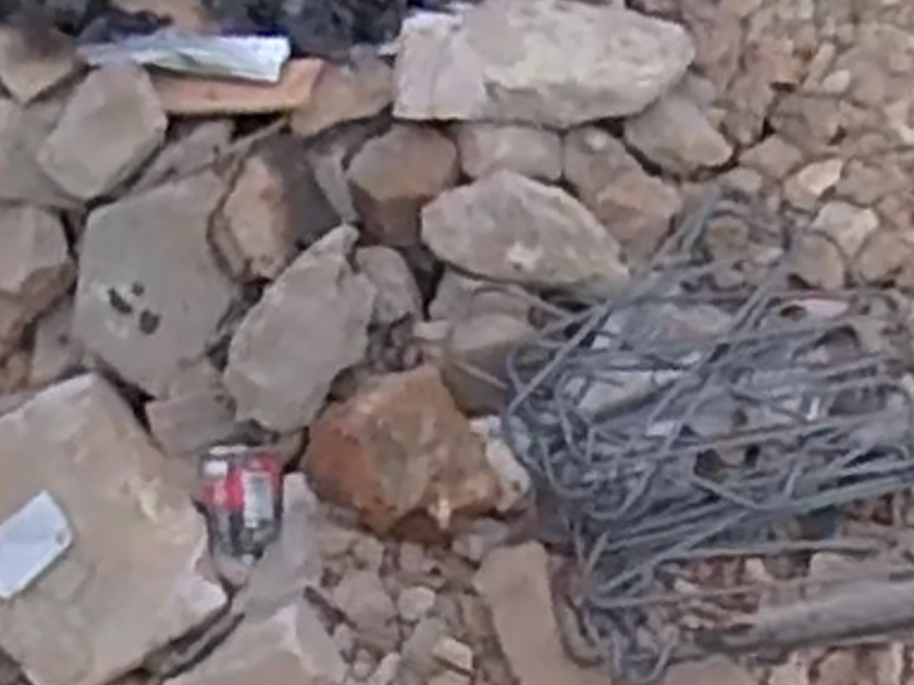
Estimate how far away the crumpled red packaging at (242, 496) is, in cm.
143.9
